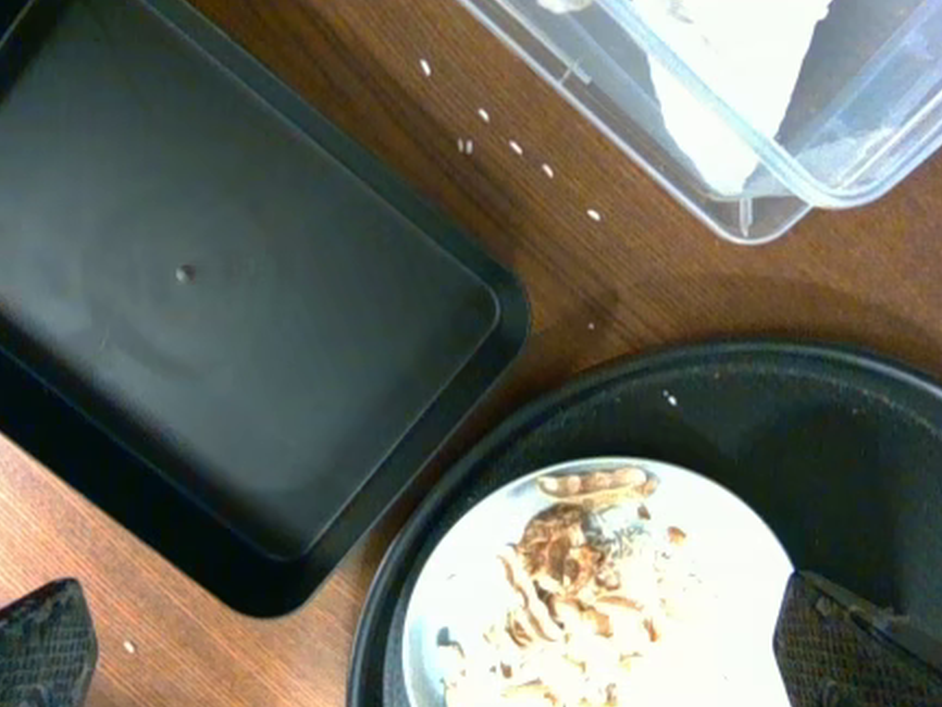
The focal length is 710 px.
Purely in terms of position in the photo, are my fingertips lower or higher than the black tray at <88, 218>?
lower
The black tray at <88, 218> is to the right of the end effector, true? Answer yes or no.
no
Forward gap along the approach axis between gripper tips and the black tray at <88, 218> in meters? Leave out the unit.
0.248
